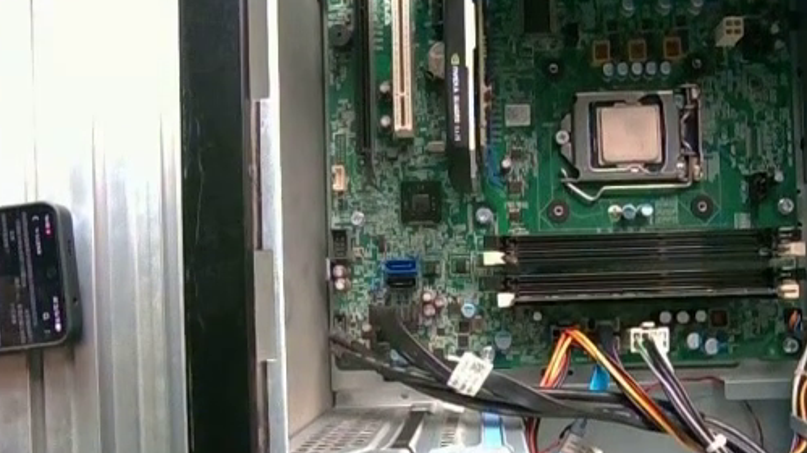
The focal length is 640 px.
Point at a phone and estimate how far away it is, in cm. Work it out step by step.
Location: (12, 274)
Endpoints: (2, 207), (17, 349)
Size in pixels = √((17 − 2)² + (349 − 207)²) = 143 px
Real size ≈ 7.8 cm
Depth = focal length × real size ÷ size in pixels = 640 × 7.8 ÷ 143 = 34.9 cm
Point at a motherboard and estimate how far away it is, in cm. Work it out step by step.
Location: (561, 93)
Endpoints: (329, 138), (793, 128)
Size in pixels = √((793 − 329)² + (138 − 128)²) = 464 px
Real size ≈ 24.4 cm
Depth = focal length × real size ÷ size in pixels = 640 × 24.4 ÷ 464 = 33.7 cm
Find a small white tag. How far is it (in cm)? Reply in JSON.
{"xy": [469, 376], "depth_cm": 26.5}
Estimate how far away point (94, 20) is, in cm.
35.8
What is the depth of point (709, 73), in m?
0.33
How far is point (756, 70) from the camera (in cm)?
33.4
